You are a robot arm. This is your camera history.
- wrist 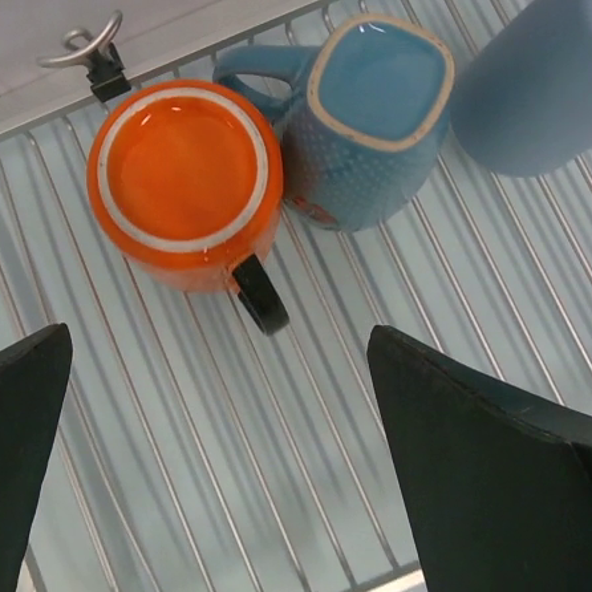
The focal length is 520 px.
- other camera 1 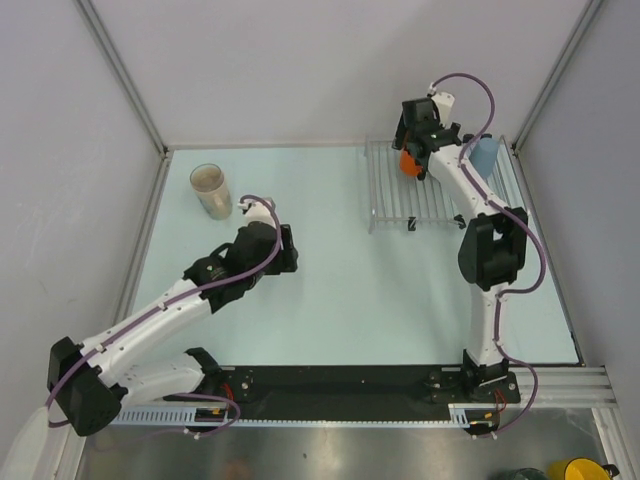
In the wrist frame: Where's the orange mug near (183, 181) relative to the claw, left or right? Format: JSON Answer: {"value": "left"}
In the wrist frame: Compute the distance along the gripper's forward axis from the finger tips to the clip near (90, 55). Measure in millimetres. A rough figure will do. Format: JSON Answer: {"value_mm": 152}
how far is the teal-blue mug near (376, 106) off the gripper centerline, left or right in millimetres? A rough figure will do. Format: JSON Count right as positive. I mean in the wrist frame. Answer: {"right_mm": 59}
